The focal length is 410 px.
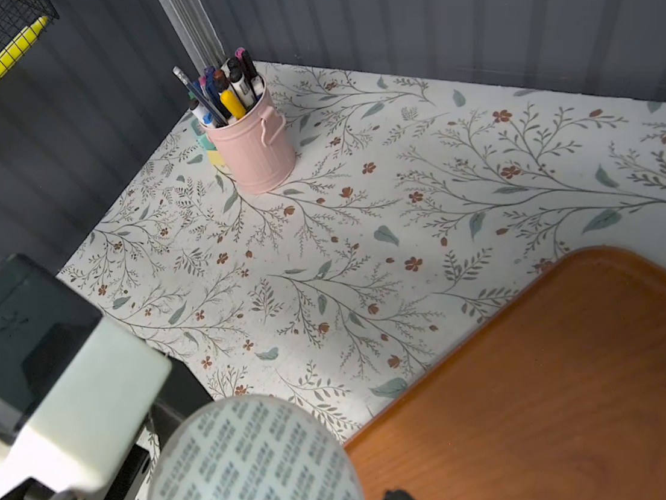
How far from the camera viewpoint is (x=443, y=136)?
53.0 centimetres

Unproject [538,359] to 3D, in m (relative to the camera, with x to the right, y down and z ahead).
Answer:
(0.160, 0.085, 0.373)

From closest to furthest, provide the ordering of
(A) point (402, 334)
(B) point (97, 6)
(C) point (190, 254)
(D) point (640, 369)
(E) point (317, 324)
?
(D) point (640, 369) < (A) point (402, 334) < (E) point (317, 324) < (C) point (190, 254) < (B) point (97, 6)

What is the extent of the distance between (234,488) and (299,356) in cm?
33.5

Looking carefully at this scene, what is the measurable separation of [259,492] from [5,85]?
2.262 feet

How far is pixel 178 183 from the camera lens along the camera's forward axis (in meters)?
0.634

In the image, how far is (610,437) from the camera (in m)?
0.334

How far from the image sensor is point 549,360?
1.215ft

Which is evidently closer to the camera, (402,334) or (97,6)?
(402,334)

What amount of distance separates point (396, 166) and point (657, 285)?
0.256m

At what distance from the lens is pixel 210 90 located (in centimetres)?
47.3

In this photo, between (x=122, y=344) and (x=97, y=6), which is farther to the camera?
(x=97, y=6)

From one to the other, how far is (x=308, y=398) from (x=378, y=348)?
8.4 centimetres

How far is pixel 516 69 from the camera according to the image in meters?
0.538

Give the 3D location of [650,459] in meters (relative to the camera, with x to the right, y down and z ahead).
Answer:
(0.207, 0.134, 0.324)

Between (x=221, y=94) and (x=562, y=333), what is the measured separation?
396 mm

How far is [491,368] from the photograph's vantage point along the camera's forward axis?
0.376 metres

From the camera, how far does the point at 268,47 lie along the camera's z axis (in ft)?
2.368

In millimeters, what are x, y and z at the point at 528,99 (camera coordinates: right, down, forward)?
(204, -151, 524)

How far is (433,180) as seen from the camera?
0.501 meters

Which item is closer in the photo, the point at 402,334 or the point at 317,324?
the point at 402,334

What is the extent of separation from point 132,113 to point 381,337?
593mm

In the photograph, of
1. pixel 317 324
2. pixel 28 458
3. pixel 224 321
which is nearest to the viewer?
pixel 28 458
